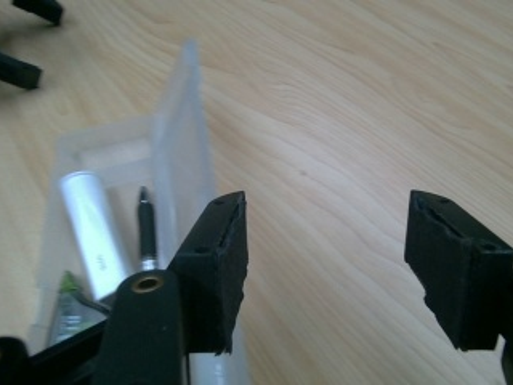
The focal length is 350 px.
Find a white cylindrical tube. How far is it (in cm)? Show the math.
Pixel: (95, 233)
Opposite edges: (77, 239), (111, 229)
Size in the image = √((111 - 77)² + (239 - 229)²) = 35 px
True size ≈ 2.1 cm
Depth = focal length · true size / size in the image = 350 · 2.1 / 35 = 21.0 cm
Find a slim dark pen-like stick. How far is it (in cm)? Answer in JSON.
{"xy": [147, 230], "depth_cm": 22.1}
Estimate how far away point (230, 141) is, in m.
0.267
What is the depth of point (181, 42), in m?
0.333
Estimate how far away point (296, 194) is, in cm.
23.9
